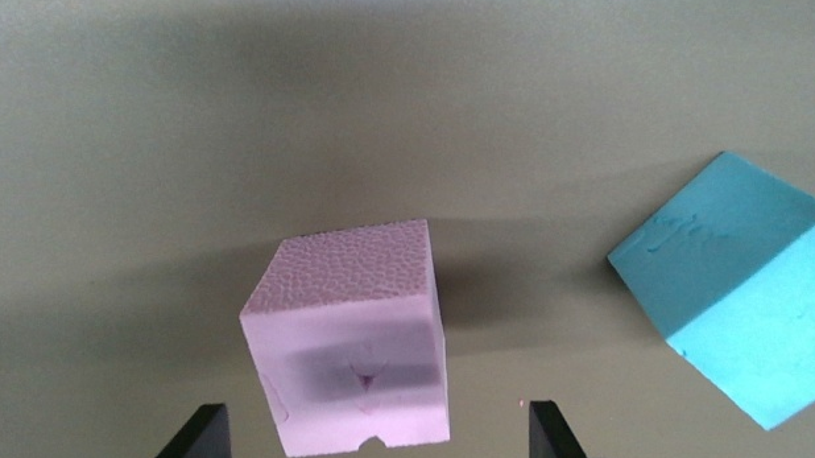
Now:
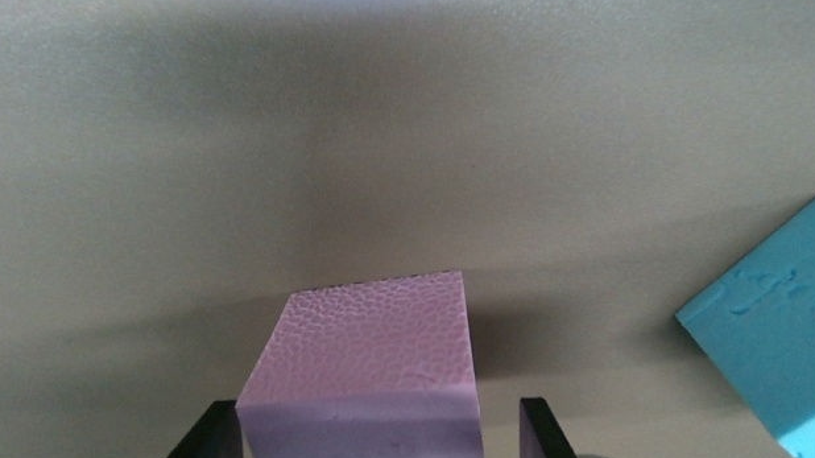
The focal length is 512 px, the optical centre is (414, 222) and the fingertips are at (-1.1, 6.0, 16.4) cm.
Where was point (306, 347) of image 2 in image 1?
[295, 276]
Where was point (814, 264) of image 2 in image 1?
[710, 208]
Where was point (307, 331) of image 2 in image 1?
[297, 265]
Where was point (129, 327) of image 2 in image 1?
[143, 270]
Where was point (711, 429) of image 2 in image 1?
[639, 357]
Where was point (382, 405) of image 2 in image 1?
[355, 313]
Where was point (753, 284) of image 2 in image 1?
[666, 227]
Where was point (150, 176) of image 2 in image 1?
[164, 138]
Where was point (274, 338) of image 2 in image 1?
[270, 271]
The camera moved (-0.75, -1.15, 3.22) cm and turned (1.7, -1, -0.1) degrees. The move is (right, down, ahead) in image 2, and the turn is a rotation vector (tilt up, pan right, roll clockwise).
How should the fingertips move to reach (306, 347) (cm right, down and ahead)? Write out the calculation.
In image 1: (295, 276)
Lens distortion: small
Corrected for the turn = (295, 276) rotated by (-1.7, 1, 0.1) degrees = (304, 291)
Disparity in y = 291 − 347 = -56 px
Pixels from centre = 291 − 222 = 69 px
Depth = (focal length × move down − pixels from centre × move ahead) ÷ disparity = (512 × (-1.15) − 69 × 3.22) ÷ (-56) = (-588.8 − 222.18) ÷ (-56) = -810.98 ÷ (-56) = 14.5 cm
Right of the camera = (x − centre x) × depth ÷ focal length = (306 − 414) × 14.5 ÷ 512 = -3.1 cm
Down from the camera = (y − centre y) × depth ÷ focal length = (347 − 222) × 14.5 ÷ 512 = 3.5 cm
Offset = (right, down, depth) − fingertips = (-3.1, 3.5, 14.5) − (-1.1, 6.0, 16.4) = (-2.0, -2.5, -1.9) cm
Would closing now pinch that exact spot? no
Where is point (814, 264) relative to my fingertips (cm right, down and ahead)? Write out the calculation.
In image 1: (710, 208)
Lens distortion: small
Corrected for the turn = (710, 208) rotated by (-1.7, 1, 0.1) degrees = (722, 224)
Disparity in x = 722 − 814 = -92 px
Pixels from centre = 722 − 414 = 308 px
Depth = (focal length × move right − pixels from centre × move ahead) ÷ disparity = (512 × (-0.75) − 308 × 3.22) ÷ (-92) = (-384 − 991.76) ÷ (-92) = -1375.76 ÷ (-92) = 15.0 cm
Right of the camera ≈ 11.9 cm
Down from the camera ≈ 1.2 cm
Offset = (right, down, depth) − fingertips = (11.9, 1.2, 15.0) − (-1.1, 6.0, 16.4) = (13.0, -4.8, -1.4) cm
Would closing now pinch that exact spot? no
